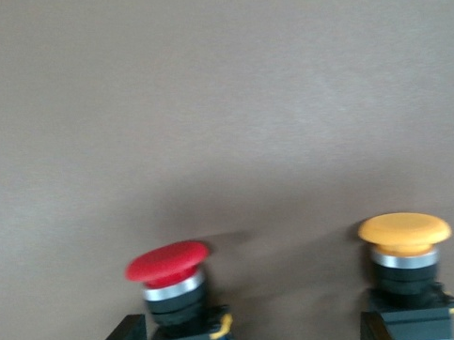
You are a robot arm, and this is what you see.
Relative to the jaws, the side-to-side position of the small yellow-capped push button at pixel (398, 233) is 6.4 centimeters to the right.
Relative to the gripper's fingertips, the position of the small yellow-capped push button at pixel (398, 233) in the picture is higher.
